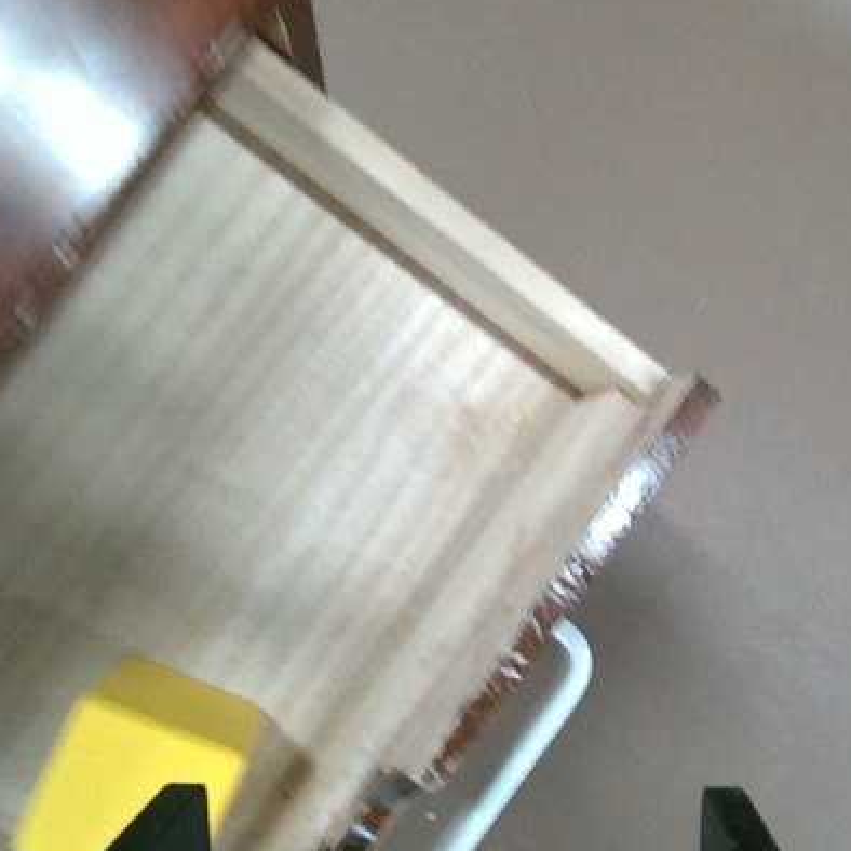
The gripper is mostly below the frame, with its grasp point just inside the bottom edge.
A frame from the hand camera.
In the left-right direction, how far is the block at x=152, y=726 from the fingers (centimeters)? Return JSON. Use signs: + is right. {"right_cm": -9.2}
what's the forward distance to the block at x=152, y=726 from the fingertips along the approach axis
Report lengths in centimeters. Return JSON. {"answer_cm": 7.4}
